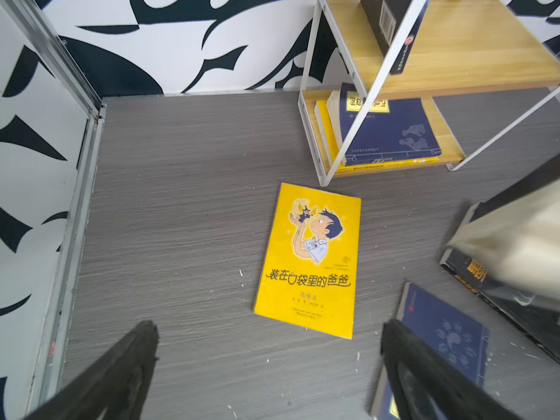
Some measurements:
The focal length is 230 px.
Query: Lateral shift needed to align the end effector with the yellow label located at (354, 102)?
[A] right: 15.7 cm [B] left: 15.7 cm
Result: [A] right: 15.7 cm
Query: The distance from the gripper fingertips to the navy book located at (449, 331) is what?
[A] 73.2 cm [B] 40.1 cm
Result: [B] 40.1 cm
Query: gripper pushed 30 cm where it points... still short of the yellow label located at (354, 102)?
[A] No [B] Yes
Result: [B] Yes
Query: Looking down the gripper's axis, how far ahead of the tips is the yellow cartoon book located at (307, 282)?
[A] 21.1 cm [B] 38.2 cm
Result: [A] 21.1 cm
